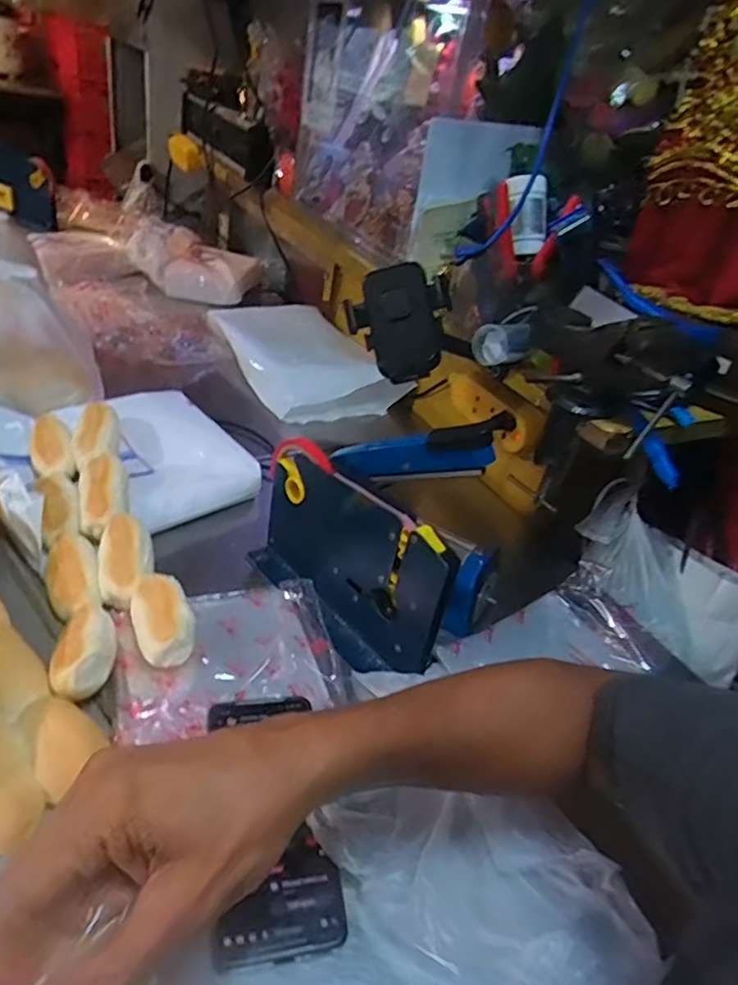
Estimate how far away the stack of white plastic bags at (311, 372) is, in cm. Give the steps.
Edges: (226, 308), (374, 418)
Physical size ≈ 29.6 cm
Size in pixels = √((374 − 226)² + (418 − 308)²) = 184 px
Focal length ≈ 620 px
Depth = focal length × physical size ÷ size in pixels = 620 × 29.6 ÷ 184 = 99.7 cm
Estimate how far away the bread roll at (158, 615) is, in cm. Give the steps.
Edges: (149, 574), (176, 667)
Physical size ≈ 7.9 cm
Size in pixels = √((176 − 149)² + (667 − 574)²) = 97 px
Depth = focal length × physical size ÷ size in pixels = 620 × 7.9 ÷ 97 = 50.5 cm
